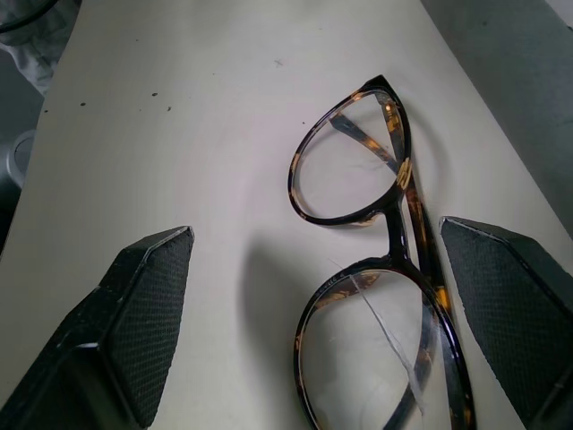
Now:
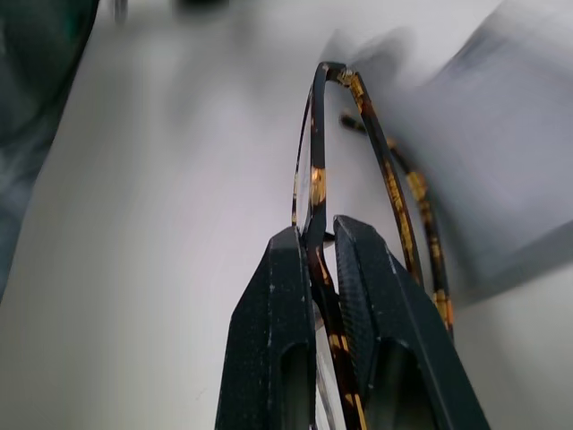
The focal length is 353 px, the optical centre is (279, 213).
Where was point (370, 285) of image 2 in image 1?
on the gripper
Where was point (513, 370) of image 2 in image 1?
out of view
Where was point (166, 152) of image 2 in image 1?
[208, 18]
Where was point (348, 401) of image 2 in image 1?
on the gripper
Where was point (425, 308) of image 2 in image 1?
on the gripper
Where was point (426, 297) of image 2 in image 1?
on the gripper
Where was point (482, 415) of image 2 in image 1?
on the gripper
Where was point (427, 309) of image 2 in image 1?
on the gripper
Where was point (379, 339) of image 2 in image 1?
on the gripper
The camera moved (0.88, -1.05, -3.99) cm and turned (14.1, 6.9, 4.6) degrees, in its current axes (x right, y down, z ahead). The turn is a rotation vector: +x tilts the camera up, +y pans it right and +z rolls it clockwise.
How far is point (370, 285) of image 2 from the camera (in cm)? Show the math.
Same point in image 1: it moves with the camera, so can't triangulate
Depth by eye ≈ 6.6 cm
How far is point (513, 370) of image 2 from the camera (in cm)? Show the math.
Same point in image 1: out of view, so can't triangulate
Depth by eye ≈ 12.9 cm
